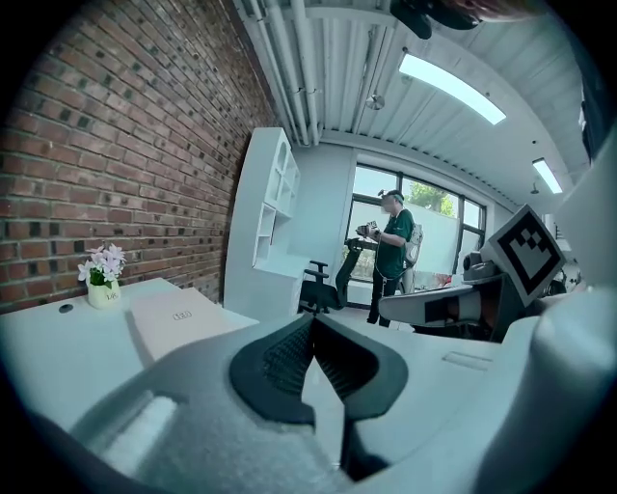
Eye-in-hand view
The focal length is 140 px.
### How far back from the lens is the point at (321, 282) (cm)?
approximately 139.5 centimeters

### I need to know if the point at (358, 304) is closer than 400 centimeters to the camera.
yes

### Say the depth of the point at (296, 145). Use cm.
approximately 218.6 centimeters

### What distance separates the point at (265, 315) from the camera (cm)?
approximately 106.0 centimeters

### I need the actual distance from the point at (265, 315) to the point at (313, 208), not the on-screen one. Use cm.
approximately 165.8 centimeters

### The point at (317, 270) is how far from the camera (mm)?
approximately 2001 millimeters

